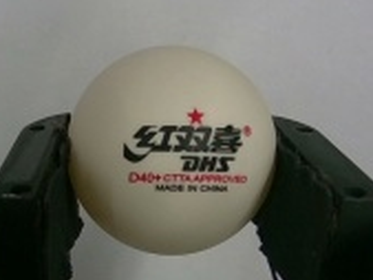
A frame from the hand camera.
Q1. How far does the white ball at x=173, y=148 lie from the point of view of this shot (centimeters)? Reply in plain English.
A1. The camera is separated from the white ball at x=173, y=148 by 7.1 cm.

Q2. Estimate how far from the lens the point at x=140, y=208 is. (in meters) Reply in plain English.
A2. The camera sees the point at x=140, y=208 at a depth of 0.074 m.

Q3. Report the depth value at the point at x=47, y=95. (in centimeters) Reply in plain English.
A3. The z-distance from the camera to the point at x=47, y=95 is 19.1 cm.

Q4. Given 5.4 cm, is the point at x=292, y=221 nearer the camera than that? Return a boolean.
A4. False

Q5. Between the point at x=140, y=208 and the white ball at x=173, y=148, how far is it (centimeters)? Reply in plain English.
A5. The segment joining the white ball at x=173, y=148 and the point at x=140, y=208 has a length of 1.1 cm.

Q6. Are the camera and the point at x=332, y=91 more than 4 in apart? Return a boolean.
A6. True

